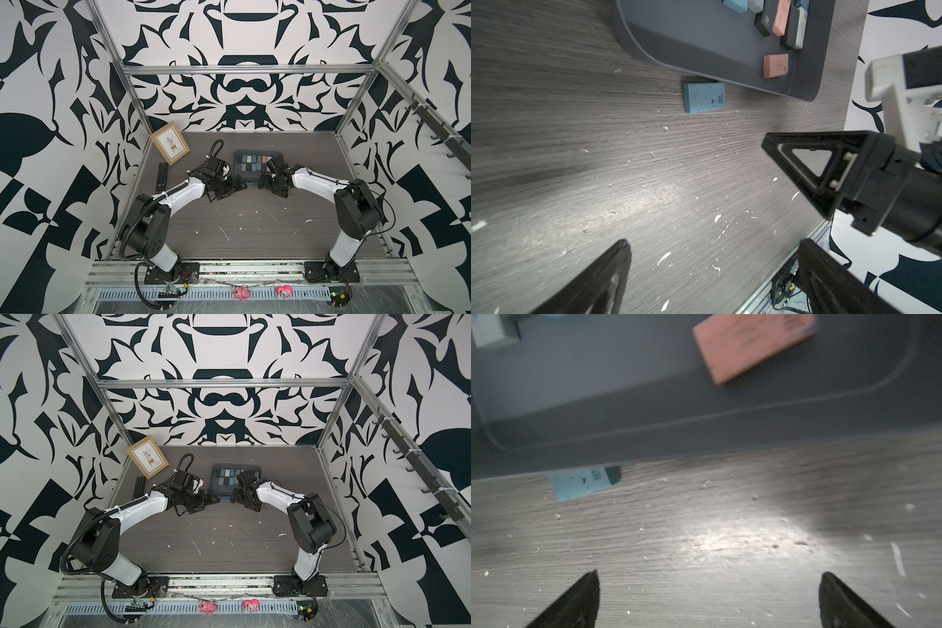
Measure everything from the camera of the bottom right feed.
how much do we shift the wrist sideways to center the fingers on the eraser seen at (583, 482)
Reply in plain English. The off-center distance of the eraser seen at (583, 482) from the gripper centerline is 3.1in left.
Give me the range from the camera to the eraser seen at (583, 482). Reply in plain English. The camera depth at the eraser seen at (583, 482) is 5.4in.
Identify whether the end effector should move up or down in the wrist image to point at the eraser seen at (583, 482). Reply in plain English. In this camera frame, the fingers aim at the eraser seen at (583, 482) once they move up.
